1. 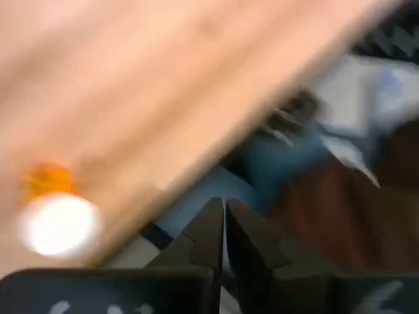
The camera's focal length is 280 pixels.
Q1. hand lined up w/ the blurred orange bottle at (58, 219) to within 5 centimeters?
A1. no

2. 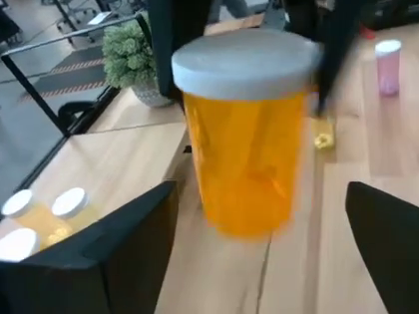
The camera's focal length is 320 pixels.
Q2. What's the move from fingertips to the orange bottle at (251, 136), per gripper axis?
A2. left by 0.5 centimeters, up by 2.5 centimeters, back by 1.1 centimeters

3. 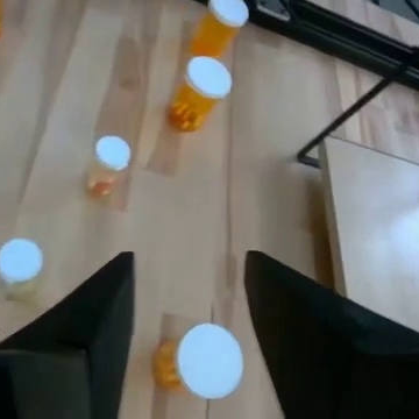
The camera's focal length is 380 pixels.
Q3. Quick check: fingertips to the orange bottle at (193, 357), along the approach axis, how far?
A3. around 9.2 centimeters

